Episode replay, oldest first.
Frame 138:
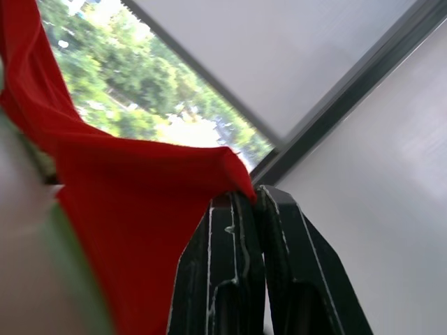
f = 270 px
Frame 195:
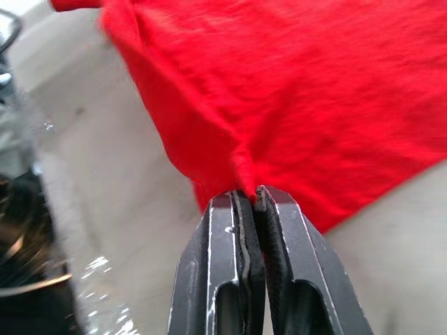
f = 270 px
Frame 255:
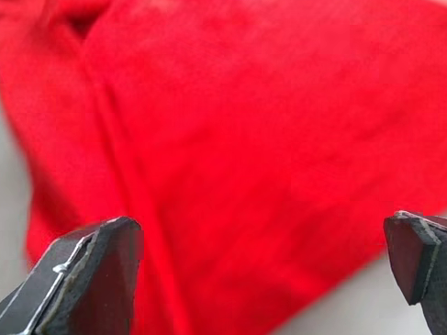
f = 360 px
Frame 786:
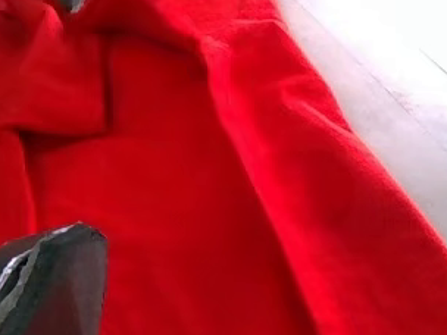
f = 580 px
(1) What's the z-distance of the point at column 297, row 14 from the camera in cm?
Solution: 32.8 cm
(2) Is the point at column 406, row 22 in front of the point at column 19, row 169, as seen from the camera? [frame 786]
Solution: nope
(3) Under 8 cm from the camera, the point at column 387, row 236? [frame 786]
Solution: nope
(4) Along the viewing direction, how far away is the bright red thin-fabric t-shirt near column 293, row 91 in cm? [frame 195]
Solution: 14.4 cm
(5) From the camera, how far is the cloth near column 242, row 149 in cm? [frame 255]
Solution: 18.0 cm
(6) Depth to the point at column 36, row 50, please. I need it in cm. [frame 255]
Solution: 26.1 cm
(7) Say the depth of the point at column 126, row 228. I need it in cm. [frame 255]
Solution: 8.6 cm
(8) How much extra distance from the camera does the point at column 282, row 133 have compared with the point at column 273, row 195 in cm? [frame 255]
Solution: 2.4 cm
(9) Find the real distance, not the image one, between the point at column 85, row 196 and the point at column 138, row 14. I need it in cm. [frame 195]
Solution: 15.8 cm
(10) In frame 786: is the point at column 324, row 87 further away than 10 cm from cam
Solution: yep
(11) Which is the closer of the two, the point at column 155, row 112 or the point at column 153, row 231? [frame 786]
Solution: the point at column 153, row 231
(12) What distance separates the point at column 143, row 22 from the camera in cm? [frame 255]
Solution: 26.0 cm
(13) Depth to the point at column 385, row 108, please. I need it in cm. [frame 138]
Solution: 63.1 cm
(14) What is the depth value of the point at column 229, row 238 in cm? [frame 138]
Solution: 6.7 cm
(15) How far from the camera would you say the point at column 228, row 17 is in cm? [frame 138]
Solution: 70.0 cm
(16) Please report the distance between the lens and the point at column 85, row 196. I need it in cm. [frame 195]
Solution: 16.9 cm
